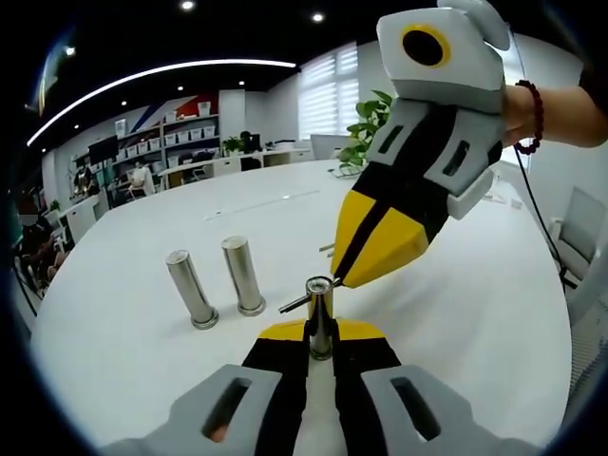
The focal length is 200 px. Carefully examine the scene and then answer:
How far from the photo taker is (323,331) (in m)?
0.10

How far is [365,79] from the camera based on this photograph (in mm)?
2440

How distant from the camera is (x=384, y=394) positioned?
1.80 inches

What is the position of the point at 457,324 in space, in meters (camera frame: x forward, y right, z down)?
(0.126, 0.121, 0.080)

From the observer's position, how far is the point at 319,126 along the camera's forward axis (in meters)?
3.75

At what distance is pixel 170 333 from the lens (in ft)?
0.40

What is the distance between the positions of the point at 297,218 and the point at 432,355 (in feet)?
0.94

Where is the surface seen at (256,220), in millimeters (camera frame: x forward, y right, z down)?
(341, -103, -17)

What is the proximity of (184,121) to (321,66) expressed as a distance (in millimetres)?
3606

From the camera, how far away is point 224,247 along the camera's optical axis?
12.9cm

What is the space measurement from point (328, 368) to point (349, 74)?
3.91 m

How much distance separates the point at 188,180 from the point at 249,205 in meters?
4.41

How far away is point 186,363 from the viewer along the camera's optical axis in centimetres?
10.0

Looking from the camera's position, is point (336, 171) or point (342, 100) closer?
point (336, 171)

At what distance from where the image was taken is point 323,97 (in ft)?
11.21

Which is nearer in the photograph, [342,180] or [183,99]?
[342,180]

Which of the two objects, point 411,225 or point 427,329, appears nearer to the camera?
point 411,225
